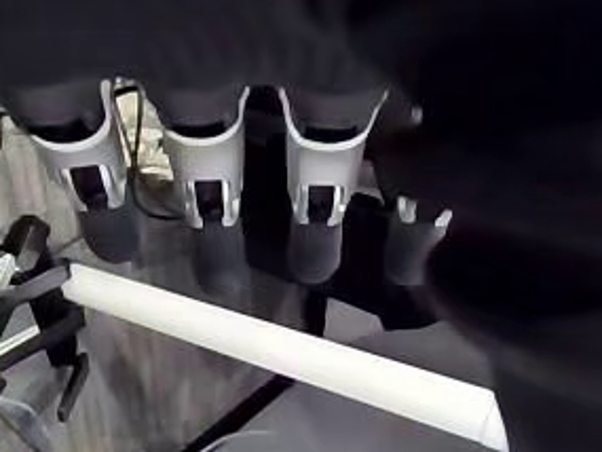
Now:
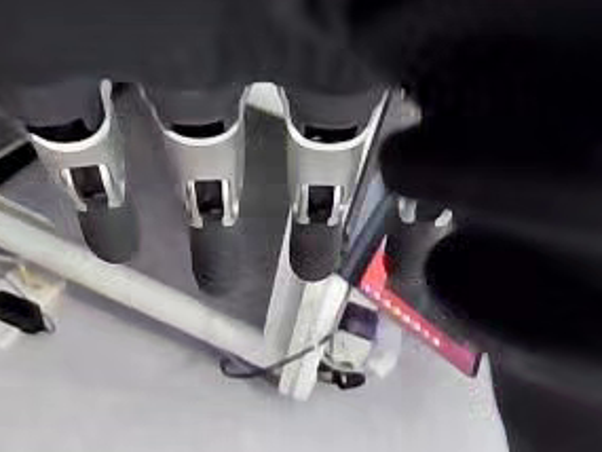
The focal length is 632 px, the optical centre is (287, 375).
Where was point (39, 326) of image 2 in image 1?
out of view
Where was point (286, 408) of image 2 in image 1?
out of view
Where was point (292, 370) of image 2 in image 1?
out of view
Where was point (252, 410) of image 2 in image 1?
out of view
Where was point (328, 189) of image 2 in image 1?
on the gripper
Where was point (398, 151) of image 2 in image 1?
on the gripper
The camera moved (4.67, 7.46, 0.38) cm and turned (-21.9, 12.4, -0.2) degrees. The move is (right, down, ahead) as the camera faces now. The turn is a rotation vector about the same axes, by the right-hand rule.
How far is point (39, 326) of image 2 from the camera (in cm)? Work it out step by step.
Match in image 1: out of view, so can't triangulate
Depth by eye ≈ 92.1 cm
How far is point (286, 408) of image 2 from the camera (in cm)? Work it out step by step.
Match in image 1: out of view, so can't triangulate
Depth by eye ≈ 93.6 cm
